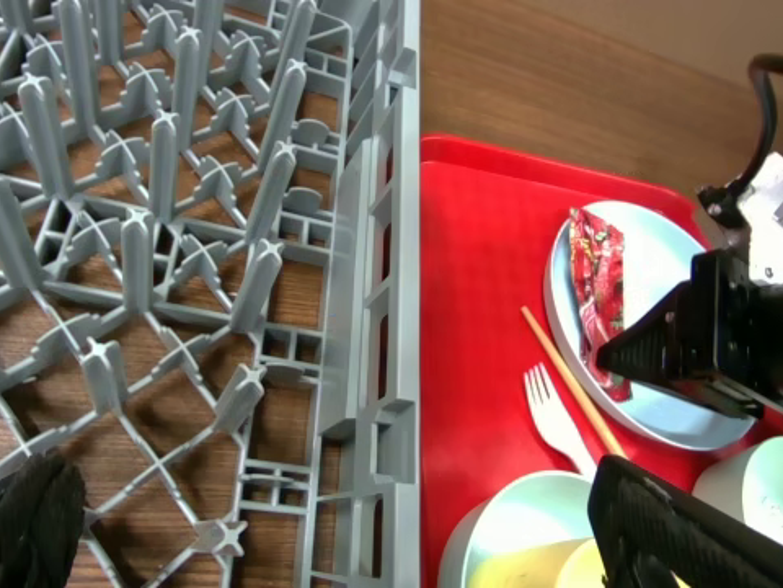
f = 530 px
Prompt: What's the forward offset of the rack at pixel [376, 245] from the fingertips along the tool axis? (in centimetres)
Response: about 17.4 cm

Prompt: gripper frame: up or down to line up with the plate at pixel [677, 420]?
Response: down

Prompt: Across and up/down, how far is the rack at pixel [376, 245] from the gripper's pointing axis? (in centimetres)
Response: right 1.9 cm; down 2.0 cm

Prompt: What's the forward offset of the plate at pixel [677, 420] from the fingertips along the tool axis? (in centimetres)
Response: about 20.8 cm

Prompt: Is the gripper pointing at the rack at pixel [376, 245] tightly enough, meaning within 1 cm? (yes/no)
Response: no

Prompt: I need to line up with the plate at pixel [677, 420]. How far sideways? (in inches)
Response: right 9.0 in

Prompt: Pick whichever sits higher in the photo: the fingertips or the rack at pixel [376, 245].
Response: the rack at pixel [376, 245]

